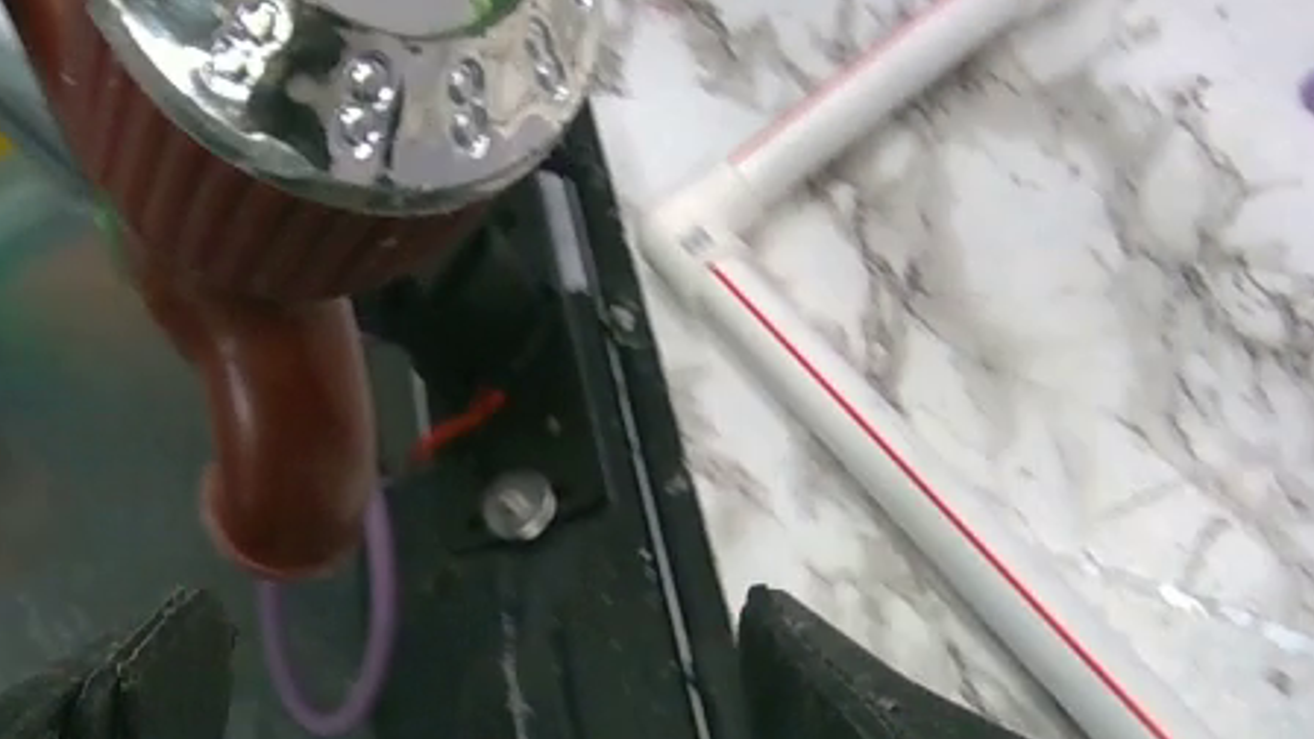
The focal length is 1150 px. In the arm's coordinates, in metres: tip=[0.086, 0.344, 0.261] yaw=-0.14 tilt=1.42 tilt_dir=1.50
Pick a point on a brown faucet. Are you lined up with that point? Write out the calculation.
Brown faucet: pixel (244, 268)
Where the gripper would land, going straight down: (480, 619)
Offset right in the image ≈ 0.015 m (measured parallel to the ground, though from here the point appears left of the landing spot)
Offset up in the image ≈ -0.001 m
Image right, in the arm's axes = (cos(yaw), sin(yaw)) = (cos(-0.14), sin(-0.14)) = (0.990, -0.140)
Image up, in the arm's axes = (-sin(yaw), cos(yaw)) = (0.140, 0.990)
Move = offset right × image right + offset up × image up = 0.015 × (0.990, -0.140) + (-0.001) × (0.140, 0.990) = (0.015, -0.003) m
Target = tip + move = (0.086, 0.344) + (0.015, -0.003) = (0.101, 0.341) m
Length of the move = √(0.015² + (-0.003)²) = 0.015 m
Lined up (within 0.02 m)? 0.015 < 0.02, so yes
